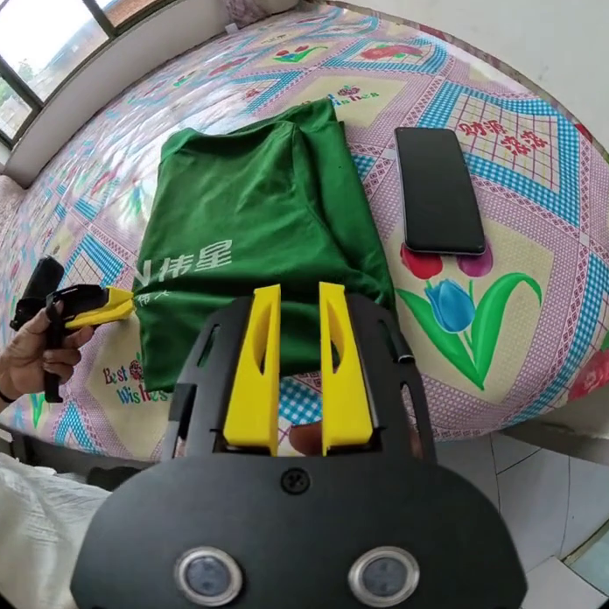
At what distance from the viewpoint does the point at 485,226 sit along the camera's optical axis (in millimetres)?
236

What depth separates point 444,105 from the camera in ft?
0.97

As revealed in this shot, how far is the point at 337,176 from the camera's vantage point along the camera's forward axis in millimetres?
276

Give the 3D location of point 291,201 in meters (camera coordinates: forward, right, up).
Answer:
(0.284, -0.016, 0.126)

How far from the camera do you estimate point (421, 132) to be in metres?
0.28

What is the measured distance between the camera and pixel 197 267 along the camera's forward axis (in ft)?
0.94

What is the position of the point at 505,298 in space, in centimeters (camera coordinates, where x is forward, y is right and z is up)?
(21.5, 21.9, 0.4)

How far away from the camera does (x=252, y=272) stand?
0.846 feet

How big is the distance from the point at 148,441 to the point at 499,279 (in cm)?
50.0

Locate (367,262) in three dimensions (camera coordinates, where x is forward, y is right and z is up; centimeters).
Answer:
(24.1, 6.3, 4.2)

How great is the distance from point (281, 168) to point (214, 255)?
0.480 feet

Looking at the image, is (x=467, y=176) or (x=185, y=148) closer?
(x=467, y=176)

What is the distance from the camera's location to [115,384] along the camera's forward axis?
31.7cm

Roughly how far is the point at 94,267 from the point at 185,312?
14.02 inches

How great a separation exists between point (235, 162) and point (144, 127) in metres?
0.66

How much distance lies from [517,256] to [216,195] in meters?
0.41

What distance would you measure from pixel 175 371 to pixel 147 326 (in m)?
0.07

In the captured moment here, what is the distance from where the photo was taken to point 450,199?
244 millimetres

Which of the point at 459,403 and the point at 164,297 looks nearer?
the point at 459,403

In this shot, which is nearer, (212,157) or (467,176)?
(467,176)

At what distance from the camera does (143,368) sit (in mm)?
282
